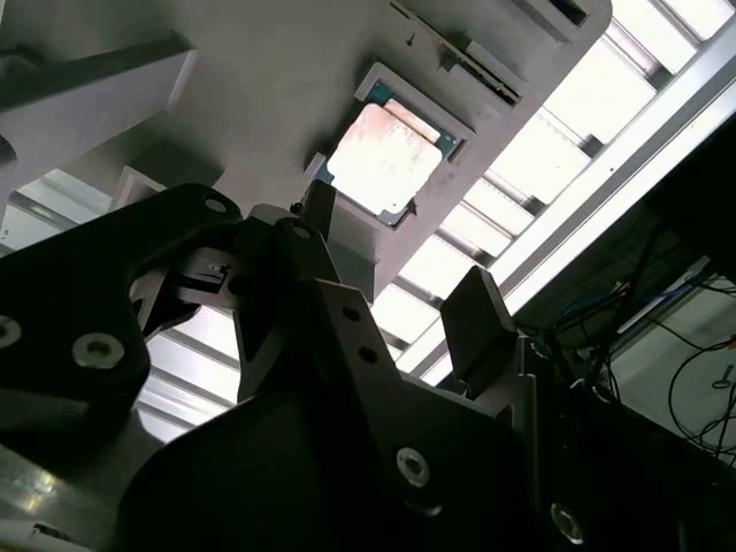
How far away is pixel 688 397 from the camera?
1.29 metres

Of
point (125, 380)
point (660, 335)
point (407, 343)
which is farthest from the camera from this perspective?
point (660, 335)

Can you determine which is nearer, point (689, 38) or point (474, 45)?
point (474, 45)

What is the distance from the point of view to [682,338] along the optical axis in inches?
45.85

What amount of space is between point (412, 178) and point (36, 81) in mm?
144

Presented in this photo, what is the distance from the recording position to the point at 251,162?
228 mm

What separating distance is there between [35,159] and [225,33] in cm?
11.0

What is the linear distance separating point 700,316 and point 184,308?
1.35 metres

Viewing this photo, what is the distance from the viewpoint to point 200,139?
22.2cm

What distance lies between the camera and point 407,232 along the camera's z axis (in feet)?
0.81

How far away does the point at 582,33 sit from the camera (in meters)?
0.17

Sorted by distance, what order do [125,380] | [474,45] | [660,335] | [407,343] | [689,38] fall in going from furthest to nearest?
[660,335] > [407,343] > [689,38] > [474,45] > [125,380]

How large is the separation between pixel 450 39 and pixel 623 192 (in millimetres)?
122

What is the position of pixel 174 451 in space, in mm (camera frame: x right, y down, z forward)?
(-26, 24, 61)

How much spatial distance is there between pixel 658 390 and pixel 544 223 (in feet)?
4.30

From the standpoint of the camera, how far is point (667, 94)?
211mm

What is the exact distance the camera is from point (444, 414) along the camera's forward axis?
0.269 feet

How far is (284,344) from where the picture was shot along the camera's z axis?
0.10 m

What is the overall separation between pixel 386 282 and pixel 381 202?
58 millimetres

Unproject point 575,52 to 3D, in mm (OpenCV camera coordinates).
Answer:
(91, -96, 196)

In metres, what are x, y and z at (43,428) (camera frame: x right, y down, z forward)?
(-0.043, 0.021, 0.059)

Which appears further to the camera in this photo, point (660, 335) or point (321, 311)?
point (660, 335)
